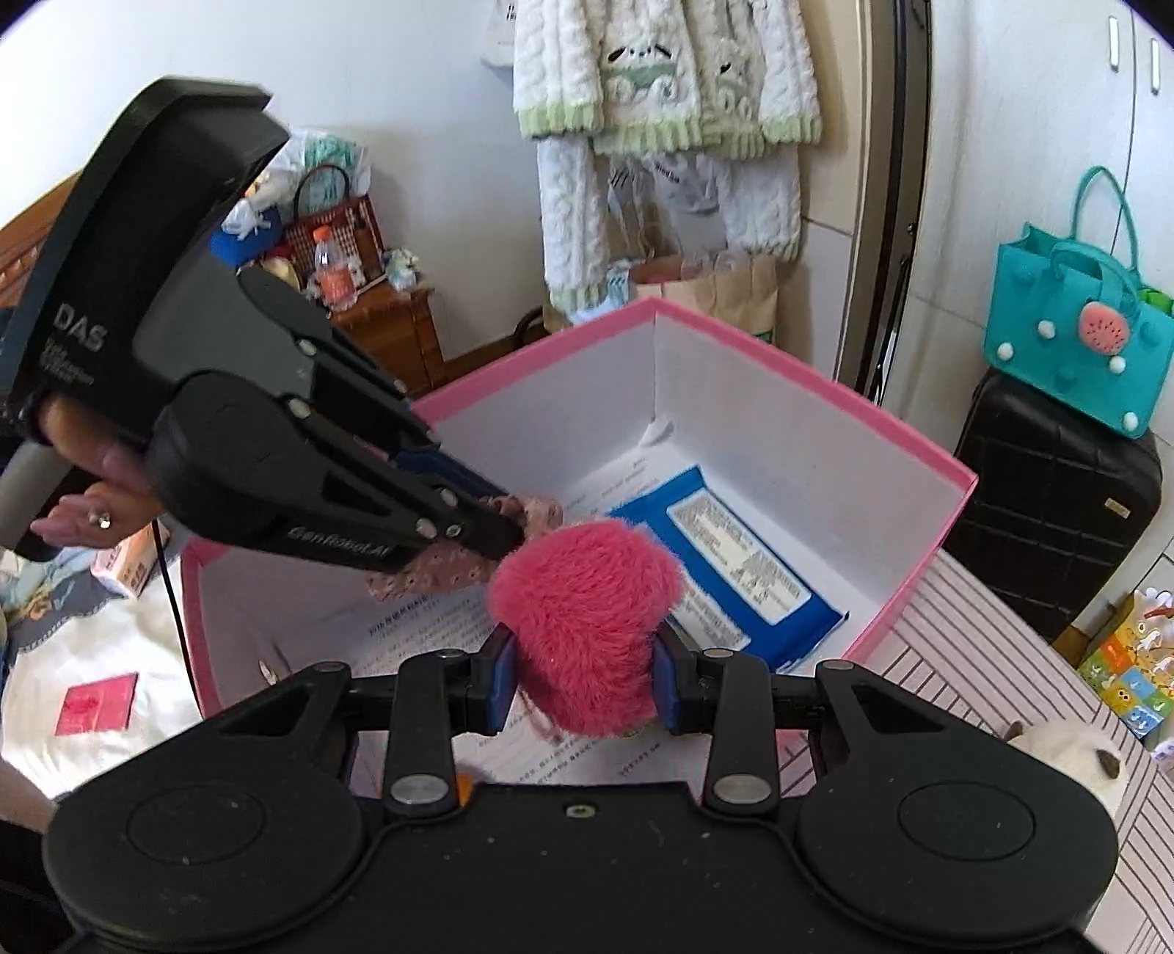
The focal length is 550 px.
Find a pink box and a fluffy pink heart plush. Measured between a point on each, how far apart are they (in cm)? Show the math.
Pink box: at (910, 434), depth ≈ 19.4 cm
Fluffy pink heart plush: at (587, 616), depth ≈ 13.5 cm
Difference across the image ≈ 14.5 cm
Depth difference = 19.4 - 13.5 = 5.9 cm
Distance = √(difference across the image² + depth difference²) = √(14.5² + 5.9²) = 15.7 cm
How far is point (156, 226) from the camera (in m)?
0.07
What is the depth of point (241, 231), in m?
0.77
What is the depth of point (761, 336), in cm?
104.2
